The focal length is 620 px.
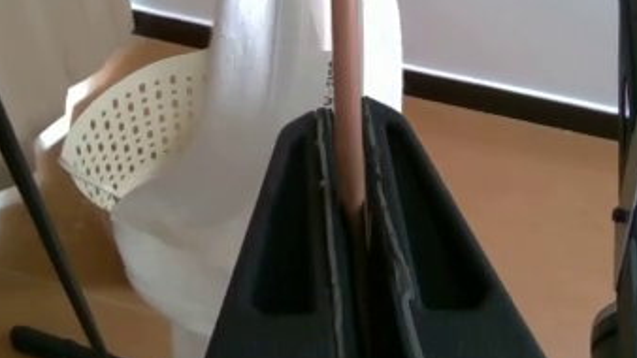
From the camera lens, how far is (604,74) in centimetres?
139.6

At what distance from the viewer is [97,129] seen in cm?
117.4

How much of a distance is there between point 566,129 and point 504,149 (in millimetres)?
173

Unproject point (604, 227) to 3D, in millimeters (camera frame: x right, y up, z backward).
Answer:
(638, -106, -1380)

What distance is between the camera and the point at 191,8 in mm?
1524

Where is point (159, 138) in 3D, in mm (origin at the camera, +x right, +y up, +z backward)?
(-348, 90, -1302)

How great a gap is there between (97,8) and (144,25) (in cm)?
20.0

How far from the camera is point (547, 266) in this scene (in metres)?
1.316

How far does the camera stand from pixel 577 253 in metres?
1.337

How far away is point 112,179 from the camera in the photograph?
49.31 inches

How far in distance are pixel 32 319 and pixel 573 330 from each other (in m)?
1.077

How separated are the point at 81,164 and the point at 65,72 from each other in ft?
1.154

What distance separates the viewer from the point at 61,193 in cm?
137.6

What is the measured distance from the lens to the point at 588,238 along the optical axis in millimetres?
1361

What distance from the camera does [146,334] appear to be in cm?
117.5

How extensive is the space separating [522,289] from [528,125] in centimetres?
47.9

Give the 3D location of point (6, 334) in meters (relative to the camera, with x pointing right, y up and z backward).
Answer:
(-0.614, -0.305, -1.172)

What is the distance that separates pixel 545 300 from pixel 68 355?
947 mm
